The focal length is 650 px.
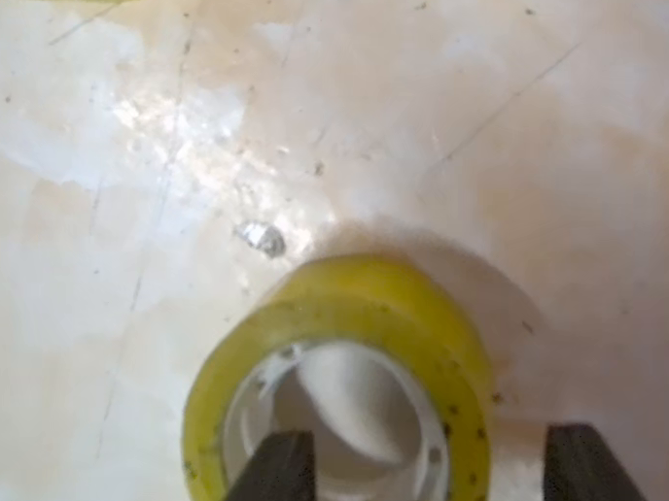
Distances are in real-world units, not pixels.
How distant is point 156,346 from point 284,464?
0.155 ft

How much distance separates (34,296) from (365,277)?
0.220 feet

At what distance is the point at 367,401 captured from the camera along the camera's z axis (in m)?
0.124

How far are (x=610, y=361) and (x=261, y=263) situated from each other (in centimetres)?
6.3

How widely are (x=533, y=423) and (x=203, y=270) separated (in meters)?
0.064

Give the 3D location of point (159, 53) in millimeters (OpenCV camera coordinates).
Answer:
(-31, -33, 117)

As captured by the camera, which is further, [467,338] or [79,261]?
[79,261]

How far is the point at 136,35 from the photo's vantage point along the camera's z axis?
117 mm

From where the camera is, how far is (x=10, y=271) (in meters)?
0.136

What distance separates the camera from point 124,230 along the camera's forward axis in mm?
128

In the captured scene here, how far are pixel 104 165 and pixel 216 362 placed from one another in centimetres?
4.2

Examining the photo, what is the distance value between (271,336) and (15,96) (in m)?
0.066

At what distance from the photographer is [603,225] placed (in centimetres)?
10.6

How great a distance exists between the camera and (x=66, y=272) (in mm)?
133

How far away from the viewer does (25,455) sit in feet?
0.475

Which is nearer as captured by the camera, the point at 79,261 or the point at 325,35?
the point at 325,35

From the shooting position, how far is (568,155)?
0.104 meters

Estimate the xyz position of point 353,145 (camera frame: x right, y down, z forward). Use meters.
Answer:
(0.004, -0.017, 0.113)

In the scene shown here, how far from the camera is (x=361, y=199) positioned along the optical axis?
115 mm

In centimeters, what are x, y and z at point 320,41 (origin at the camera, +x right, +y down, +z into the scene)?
(-0.2, -3.4, 10.9)
